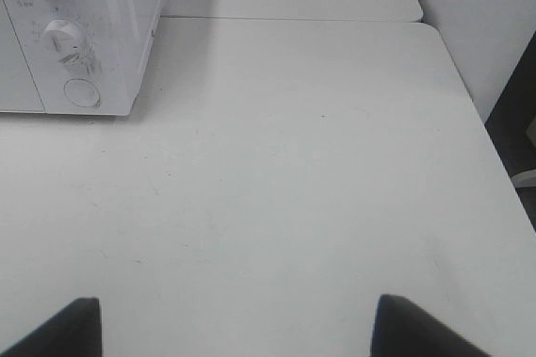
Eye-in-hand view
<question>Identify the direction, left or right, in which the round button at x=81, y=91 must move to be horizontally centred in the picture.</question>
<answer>Right.</answer>
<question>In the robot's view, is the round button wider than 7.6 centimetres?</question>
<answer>No.</answer>
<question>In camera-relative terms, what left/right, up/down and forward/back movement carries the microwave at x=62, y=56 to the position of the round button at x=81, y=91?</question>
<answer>Right 0.1 centimetres, down 2.0 centimetres and forward 5.0 centimetres.</answer>
